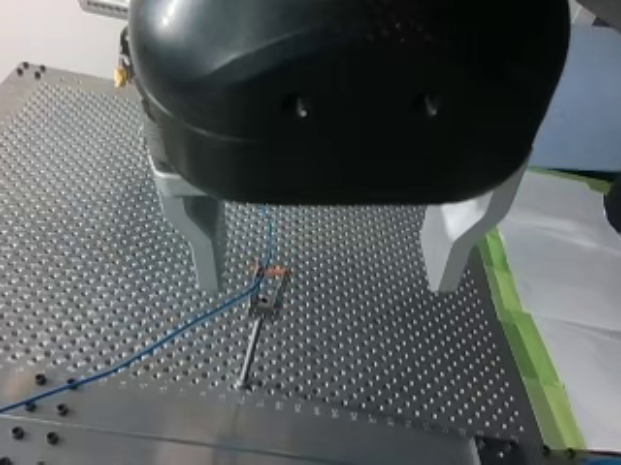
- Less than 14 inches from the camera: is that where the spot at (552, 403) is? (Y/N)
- N
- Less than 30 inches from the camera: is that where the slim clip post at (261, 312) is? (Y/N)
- Y
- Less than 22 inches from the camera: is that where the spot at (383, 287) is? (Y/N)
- N
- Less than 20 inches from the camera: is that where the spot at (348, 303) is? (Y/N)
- N
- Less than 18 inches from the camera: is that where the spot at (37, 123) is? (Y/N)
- N
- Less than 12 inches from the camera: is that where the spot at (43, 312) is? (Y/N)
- N
